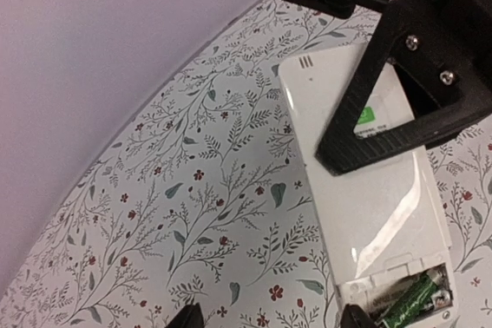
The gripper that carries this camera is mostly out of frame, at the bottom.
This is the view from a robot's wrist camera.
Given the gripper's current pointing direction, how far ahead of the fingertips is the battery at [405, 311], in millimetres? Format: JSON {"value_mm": 7}
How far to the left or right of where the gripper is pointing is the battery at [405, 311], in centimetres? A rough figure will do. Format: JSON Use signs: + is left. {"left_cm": -5}
